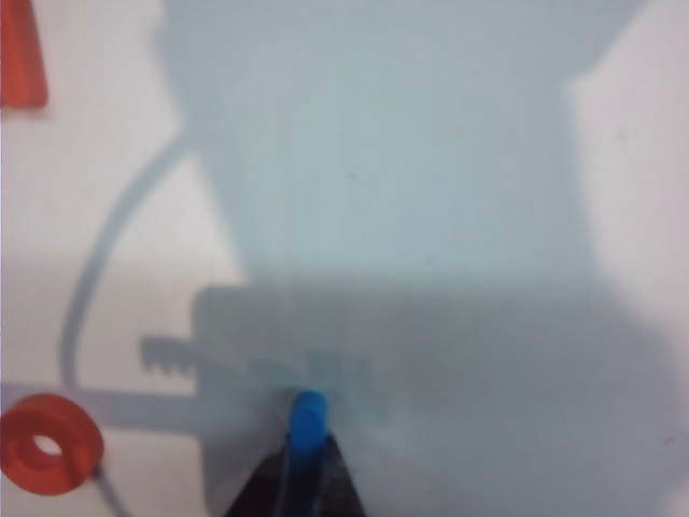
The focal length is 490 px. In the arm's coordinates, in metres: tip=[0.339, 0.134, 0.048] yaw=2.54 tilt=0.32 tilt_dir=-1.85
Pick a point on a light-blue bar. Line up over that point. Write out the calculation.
Light-blue bar: pixel (306, 422)
Going straight down, the gripper lands at: (317, 410)
Gap right in the image ≈ 0.000 m
Gap up in the image ≈ 0.005 m (measured parallel to the ground, though from here the point appears below the landing spot)
Image right, in the arm's axes = (cos(yaw), sin(yaw)) = (cos(2.54), sin(2.54)) = (-0.824, 0.566)
Image up, in the arm's axes = (-sin(yaw), cos(yaw)) = (-0.566, -0.824)
Move = gap right × image right + gap up × image up = 0.000 × (-0.824, 0.566) + 0.005 × (-0.566, -0.824) = (-0.003, -0.004) m
Target = tip + move = (0.339, 0.134) + (-0.003, -0.004) = (0.336, 0.130) m
Distance to move = √((-0.003)² + (-0.004)²) = 0.005 m
Already lined up (within 0.02 m)? 0.005 < 0.02, so yes
